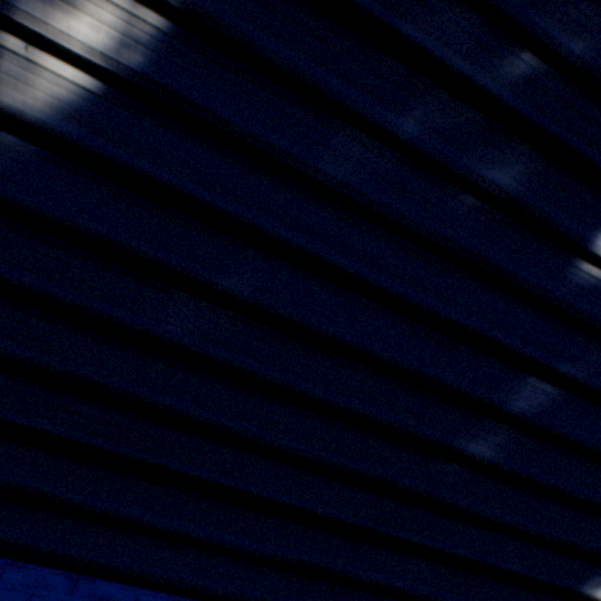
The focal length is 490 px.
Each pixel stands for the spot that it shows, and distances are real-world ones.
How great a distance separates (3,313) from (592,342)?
155 cm

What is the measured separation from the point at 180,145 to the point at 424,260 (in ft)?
2.10

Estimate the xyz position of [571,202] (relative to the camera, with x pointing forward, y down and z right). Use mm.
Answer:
(1328, -245, 704)

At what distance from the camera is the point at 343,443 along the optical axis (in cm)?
132

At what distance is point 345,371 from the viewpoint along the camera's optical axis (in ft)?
4.22

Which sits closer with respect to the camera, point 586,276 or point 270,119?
point 270,119

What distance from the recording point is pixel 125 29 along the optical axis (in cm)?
107

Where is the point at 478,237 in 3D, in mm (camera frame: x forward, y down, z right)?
(1295, -152, 456)

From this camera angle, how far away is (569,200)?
52.2 inches

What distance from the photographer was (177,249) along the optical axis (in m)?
1.16

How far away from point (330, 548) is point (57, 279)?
3.43 feet

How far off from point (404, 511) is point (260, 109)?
1.16 meters

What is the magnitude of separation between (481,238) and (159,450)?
998mm

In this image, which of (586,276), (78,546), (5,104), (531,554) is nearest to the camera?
(5,104)

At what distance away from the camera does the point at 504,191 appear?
129 cm

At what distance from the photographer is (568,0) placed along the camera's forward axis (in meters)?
1.24

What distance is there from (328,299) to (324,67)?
0.51m

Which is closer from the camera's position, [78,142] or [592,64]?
[78,142]

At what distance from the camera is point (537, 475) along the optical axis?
4.83ft

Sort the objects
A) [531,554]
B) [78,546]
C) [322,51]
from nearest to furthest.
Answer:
[322,51] < [78,546] < [531,554]

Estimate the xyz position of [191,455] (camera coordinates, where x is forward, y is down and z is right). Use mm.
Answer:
(1244, 414, -290)

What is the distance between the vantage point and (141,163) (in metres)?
1.11

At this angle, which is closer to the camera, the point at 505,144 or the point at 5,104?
the point at 5,104
